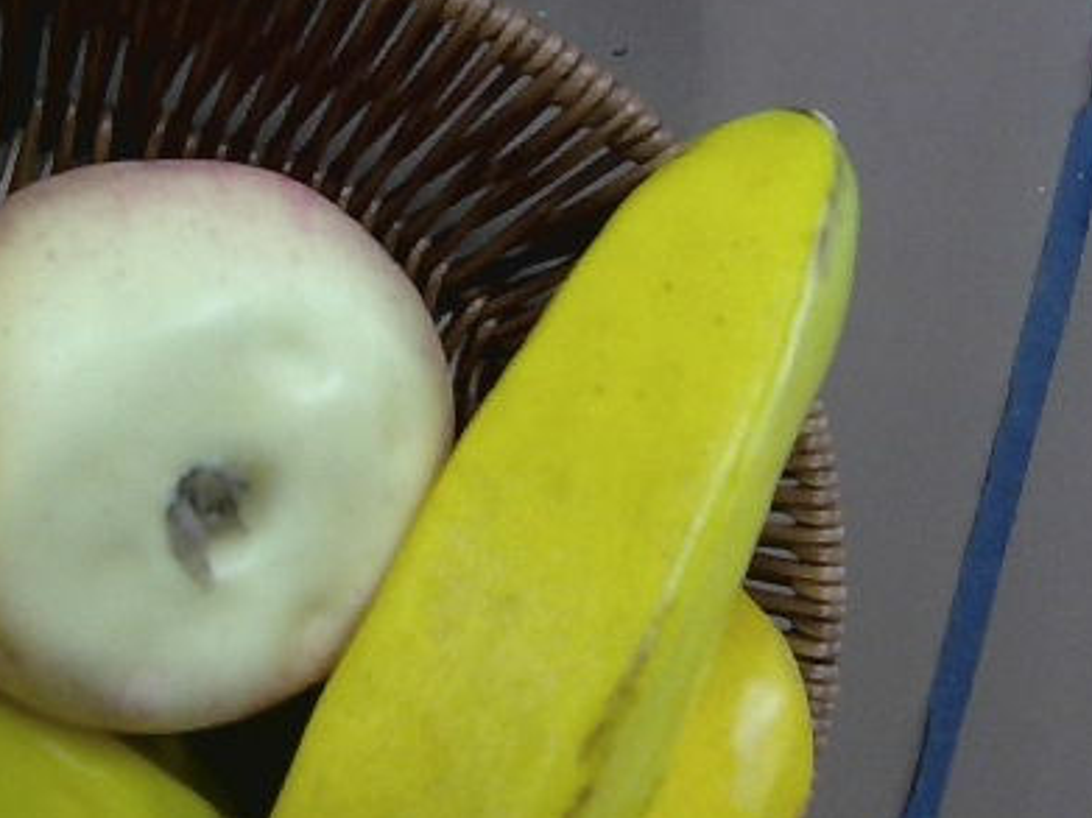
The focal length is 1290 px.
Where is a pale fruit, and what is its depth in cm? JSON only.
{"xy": [177, 392], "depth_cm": 15.7}
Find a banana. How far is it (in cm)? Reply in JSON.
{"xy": [501, 713], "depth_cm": 14.4}
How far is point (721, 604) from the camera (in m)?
0.155
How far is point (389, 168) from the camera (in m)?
0.223
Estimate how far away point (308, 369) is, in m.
0.163
